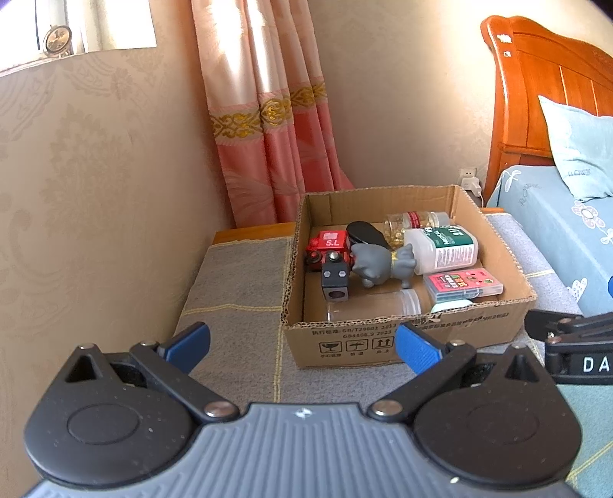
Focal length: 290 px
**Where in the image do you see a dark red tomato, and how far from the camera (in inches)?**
I don't see the dark red tomato anywhere in the frame.

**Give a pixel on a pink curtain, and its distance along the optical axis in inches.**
(276, 115), 18.7 in

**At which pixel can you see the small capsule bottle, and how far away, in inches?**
(414, 220), 14.5 in

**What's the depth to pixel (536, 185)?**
28.5 in

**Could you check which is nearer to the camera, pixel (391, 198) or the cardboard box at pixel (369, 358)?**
The cardboard box at pixel (369, 358)

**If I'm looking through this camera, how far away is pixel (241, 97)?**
17.5 in

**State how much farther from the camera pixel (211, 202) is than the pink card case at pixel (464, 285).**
9.9 in

